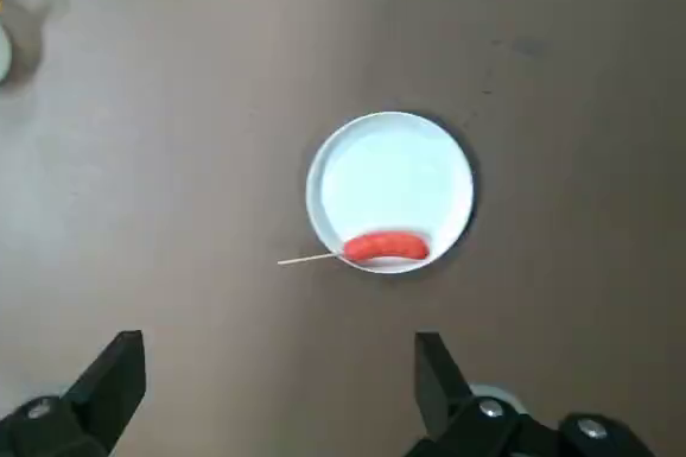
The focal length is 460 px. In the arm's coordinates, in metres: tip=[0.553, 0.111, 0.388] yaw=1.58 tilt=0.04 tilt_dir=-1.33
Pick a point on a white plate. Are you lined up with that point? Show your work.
White plate: pixel (389, 175)
Where the gripper would land: (314, 182)
Gap right in the picture ≈ 0.085 m
Gap up in the picture ≈ 0.007 m
Picture right, in the arm's axes = (cos(yaw), sin(yaw)) = (cos(1.58), sin(1.58)) = (-0.009, 1.000)
Picture up, in the arm's axes = (-sin(yaw), cos(yaw)) = (-1.000, -0.009)
Move = gap right × picture right + gap up × picture up = 0.085 × (-0.009, 1.000) + 0.007 × (-1.000, -0.009) = (-0.008, 0.085) m
New position = tip + move = (0.553, 0.111) + (-0.008, 0.085) = (0.545, 0.196) m
Length of the move = √((-0.008)² + 0.085²) = 0.085 m
Lined up (within 0.02 m)? 0.085 ≥ 0.02, so no
